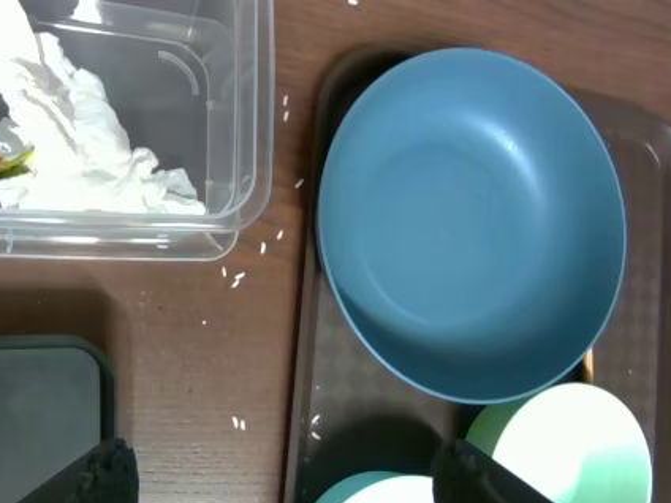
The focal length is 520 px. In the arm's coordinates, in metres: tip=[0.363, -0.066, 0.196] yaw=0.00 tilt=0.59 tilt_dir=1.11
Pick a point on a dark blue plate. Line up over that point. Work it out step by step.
Dark blue plate: pixel (473, 223)
Spot straight below the gripper: (176, 368)
Gap right in the image ≈ 0.189 m
Gap up in the image ≈ 0.091 m
Image right, in the arm's axes = (cos(yaw), sin(yaw)) = (cos(0.00), sin(0.00)) = (1.000, 0.000)
Image up, in the arm's axes = (-sin(yaw), cos(yaw)) = (0.000, 1.000)
Move = gap right * image right + gap up * image up = 0.189 * (1.000, 0.000) + 0.091 * (0.000, 1.000) = (0.189, 0.091) m
New position = tip + move = (0.363, -0.066) + (0.189, 0.091) = (0.552, 0.025) m
Length of the move = sqrt(0.189^2 + 0.091^2) = 0.210 m
Lined up to begin with (within 0.02 m)? 0.210 >= 0.02, so no
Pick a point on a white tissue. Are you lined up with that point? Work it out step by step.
White tissue: pixel (90, 174)
Spot straight below the gripper: (176, 368)
Gap right in the image ≈ -0.045 m
Gap up in the image ≈ 0.091 m
Image right, in the arm's axes = (cos(yaw), sin(yaw)) = (cos(0.00), sin(0.00)) = (1.000, 0.000)
Image up, in the arm's axes = (-sin(yaw), cos(yaw)) = (0.000, 1.000)
Move = gap right * image right + gap up * image up = -0.045 * (1.000, 0.000) + 0.091 * (0.000, 1.000) = (-0.045, 0.091) m
New position = tip + move = (0.363, -0.066) + (-0.045, 0.091) = (0.318, 0.025) m
Length of the move = sqrt((-0.045)^2 + 0.091^2) = 0.102 m
Lined up (within 0.02 m)? 0.102 >= 0.02, so no
